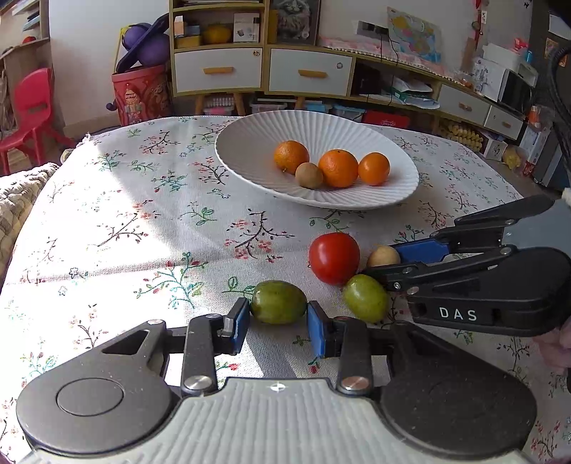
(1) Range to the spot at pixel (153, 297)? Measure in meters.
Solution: Roughly 0.167 m from the viewpoint.
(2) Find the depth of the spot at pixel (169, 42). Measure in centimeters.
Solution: 79.3 cm or so.
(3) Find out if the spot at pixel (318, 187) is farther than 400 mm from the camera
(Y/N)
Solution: N
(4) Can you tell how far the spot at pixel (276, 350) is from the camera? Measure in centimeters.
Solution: That's 15.1 cm.
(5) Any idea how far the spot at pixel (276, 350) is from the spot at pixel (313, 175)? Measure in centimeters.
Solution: Roughly 16.3 cm.
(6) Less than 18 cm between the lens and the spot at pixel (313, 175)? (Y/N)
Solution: N
